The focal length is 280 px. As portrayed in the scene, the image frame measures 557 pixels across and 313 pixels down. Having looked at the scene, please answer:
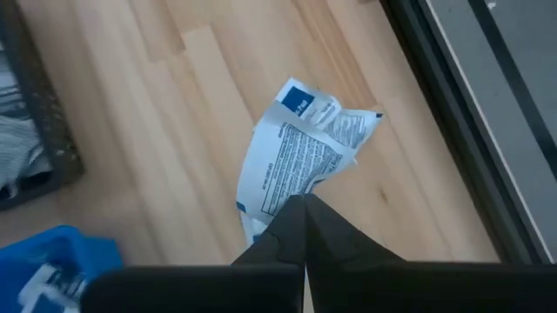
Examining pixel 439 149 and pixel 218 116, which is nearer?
pixel 218 116

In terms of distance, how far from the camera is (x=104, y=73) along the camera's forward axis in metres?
0.19

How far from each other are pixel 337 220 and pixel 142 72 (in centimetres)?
17.7

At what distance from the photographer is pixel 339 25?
214 mm

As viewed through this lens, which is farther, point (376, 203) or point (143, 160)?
point (376, 203)

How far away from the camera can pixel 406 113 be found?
0.21 metres

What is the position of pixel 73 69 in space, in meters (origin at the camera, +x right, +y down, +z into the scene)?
(-0.139, -0.060, 0.190)

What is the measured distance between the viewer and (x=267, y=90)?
8.00 inches

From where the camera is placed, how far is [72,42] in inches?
7.56

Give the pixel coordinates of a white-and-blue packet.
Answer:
(299, 152)

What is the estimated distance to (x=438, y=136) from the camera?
8.58 inches

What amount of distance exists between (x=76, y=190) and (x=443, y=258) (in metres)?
0.27

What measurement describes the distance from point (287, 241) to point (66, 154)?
147 mm

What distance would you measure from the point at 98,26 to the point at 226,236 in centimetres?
17.1

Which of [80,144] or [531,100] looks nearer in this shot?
[80,144]

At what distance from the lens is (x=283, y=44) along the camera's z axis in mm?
208

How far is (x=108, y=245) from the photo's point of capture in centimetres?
16.5

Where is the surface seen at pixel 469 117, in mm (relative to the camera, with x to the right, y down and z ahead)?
(138, -29, 201)
